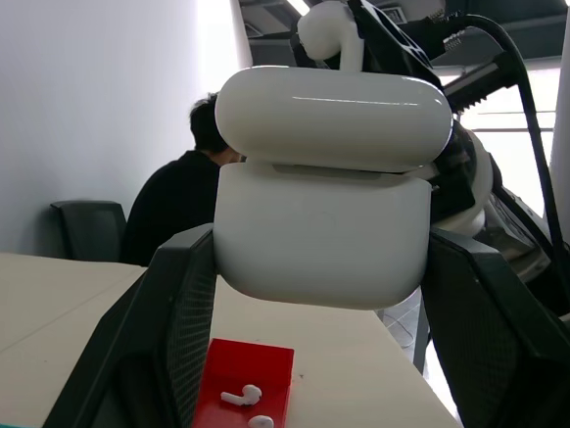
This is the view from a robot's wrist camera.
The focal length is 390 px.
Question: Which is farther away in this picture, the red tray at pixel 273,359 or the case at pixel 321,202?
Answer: Between the red tray at pixel 273,359 and the case at pixel 321,202, the greater distance from the camera belongs to the red tray.

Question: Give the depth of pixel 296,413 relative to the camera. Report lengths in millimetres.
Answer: Pixel 296,413 has a depth from the camera of 315 mm.

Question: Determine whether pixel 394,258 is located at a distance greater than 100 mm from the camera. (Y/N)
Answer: N

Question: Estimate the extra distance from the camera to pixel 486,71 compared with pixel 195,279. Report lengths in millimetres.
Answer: Relative to the camera, pixel 486,71 is deeper than pixel 195,279 by 77 mm.

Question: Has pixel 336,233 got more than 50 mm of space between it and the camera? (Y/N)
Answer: Y

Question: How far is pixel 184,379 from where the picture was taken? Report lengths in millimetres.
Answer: The camera sees pixel 184,379 at a depth of 69 mm.

